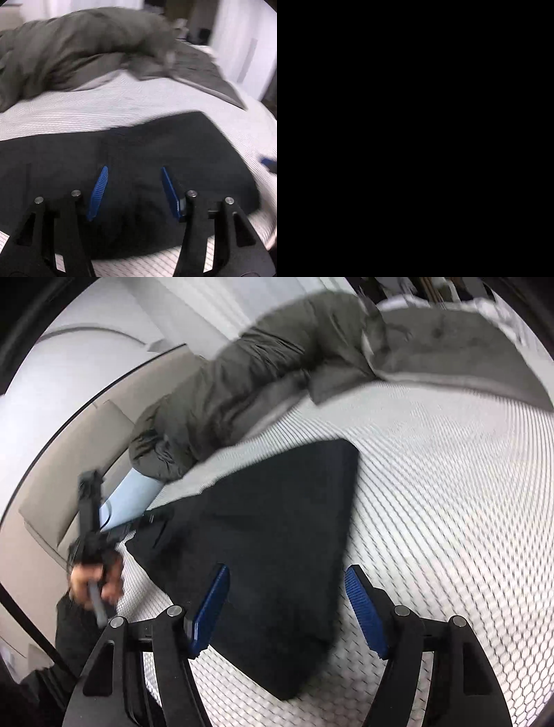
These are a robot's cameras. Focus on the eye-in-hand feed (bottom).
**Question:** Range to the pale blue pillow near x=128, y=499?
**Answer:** around 0.710 meters

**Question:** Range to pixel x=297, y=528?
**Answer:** around 0.215 meters

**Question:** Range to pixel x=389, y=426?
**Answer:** around 0.313 meters

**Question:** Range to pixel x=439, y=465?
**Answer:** around 0.211 meters

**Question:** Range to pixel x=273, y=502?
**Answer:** around 0.250 meters

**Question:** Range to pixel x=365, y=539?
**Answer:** around 0.209 meters

